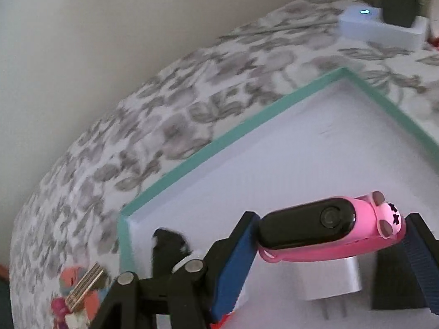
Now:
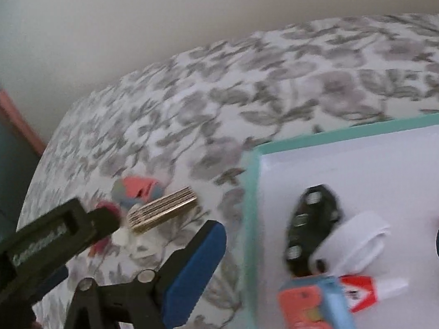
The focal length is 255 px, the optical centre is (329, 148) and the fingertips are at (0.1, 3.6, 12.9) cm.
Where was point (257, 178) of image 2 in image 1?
[129, 239]
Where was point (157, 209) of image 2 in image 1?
[82, 289]
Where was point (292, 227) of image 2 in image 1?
[152, 271]
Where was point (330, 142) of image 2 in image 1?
[166, 187]
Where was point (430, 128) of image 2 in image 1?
[250, 136]
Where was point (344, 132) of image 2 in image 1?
[174, 172]
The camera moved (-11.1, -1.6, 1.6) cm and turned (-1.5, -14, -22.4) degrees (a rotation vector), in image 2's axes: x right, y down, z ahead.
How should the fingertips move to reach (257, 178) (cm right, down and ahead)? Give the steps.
In image 1: (129, 239)
Lens distortion: too large to triangulate
Depth by eye ≈ 22.3 cm
Right of the camera ≈ -6.5 cm
Down from the camera ≈ 2.8 cm
From the fingertips = (right, down, depth) − fingertips = (-6.5, 2.8, 22.3) − (0.1, 3.6, 12.9) = (-6.6, -0.8, 9.4) cm
Is that point where the fingertips would close? no
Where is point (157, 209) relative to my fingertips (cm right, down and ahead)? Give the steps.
In image 1: (82, 289)
Lens distortion: too large to triangulate
Depth by eye ≈ 20.7 cm
Right of the camera ≈ -17.2 cm
Down from the camera ≈ 6.2 cm
From the fingertips = (right, down, depth) − fingertips = (-17.2, 6.2, 20.7) − (0.1, 3.6, 12.9) = (-17.3, 2.6, 7.8) cm
Is that point where the fingertips would close? no
